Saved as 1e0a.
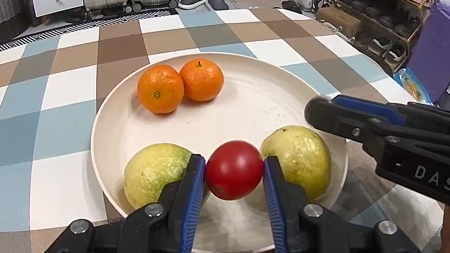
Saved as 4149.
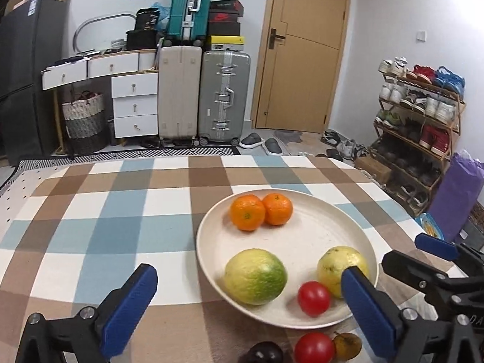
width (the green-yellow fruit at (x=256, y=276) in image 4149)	62 mm.
